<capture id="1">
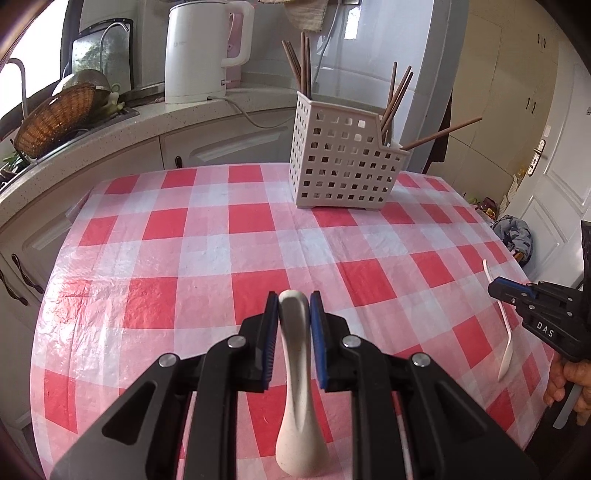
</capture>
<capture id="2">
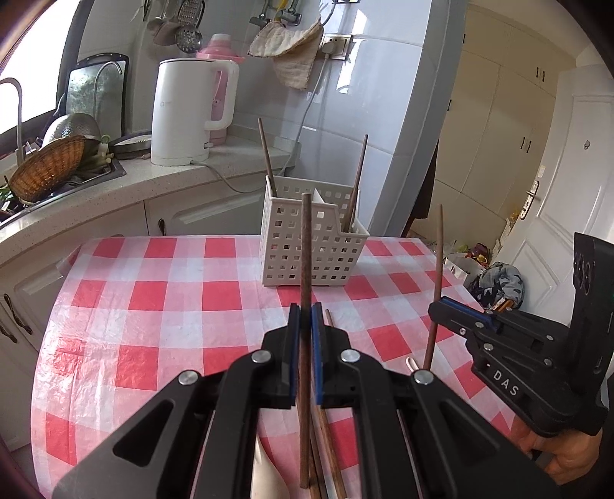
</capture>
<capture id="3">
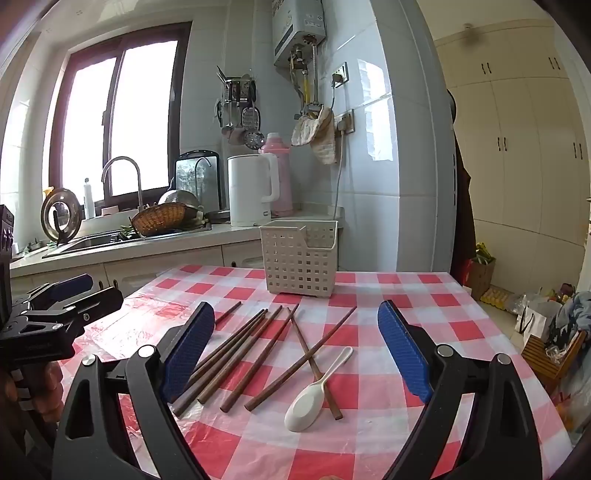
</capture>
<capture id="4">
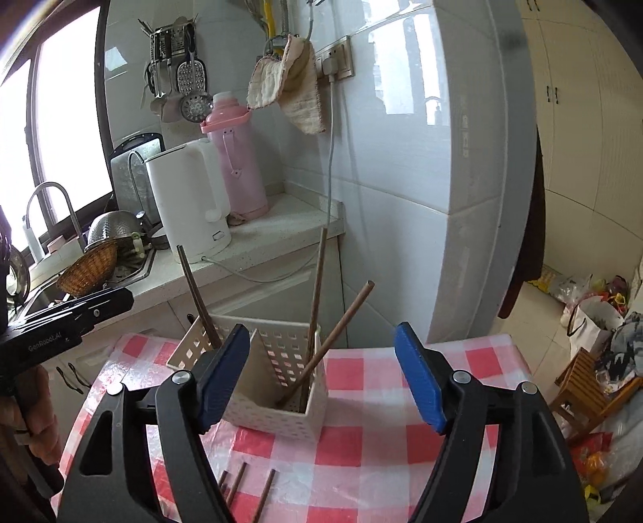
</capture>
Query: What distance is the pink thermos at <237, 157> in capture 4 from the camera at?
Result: 557 mm.
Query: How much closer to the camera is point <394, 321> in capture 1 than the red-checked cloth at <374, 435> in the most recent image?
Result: 51 mm.
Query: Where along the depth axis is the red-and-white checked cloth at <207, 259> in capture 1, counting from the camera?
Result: 229 mm.
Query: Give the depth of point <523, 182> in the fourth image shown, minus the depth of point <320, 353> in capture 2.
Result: 251 mm.
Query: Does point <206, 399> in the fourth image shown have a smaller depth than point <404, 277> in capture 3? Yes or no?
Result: Yes.
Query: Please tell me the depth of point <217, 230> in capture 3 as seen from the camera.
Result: 736 mm.
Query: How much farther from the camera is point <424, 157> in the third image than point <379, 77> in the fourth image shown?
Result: 287 mm.
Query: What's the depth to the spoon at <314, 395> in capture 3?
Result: 200 mm.
